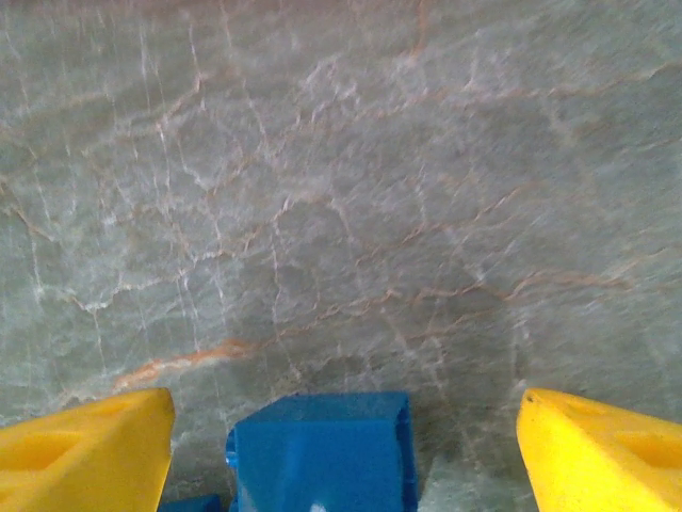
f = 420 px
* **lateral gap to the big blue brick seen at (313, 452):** left 0.7 cm
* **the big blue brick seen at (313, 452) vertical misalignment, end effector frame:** down 0.9 cm
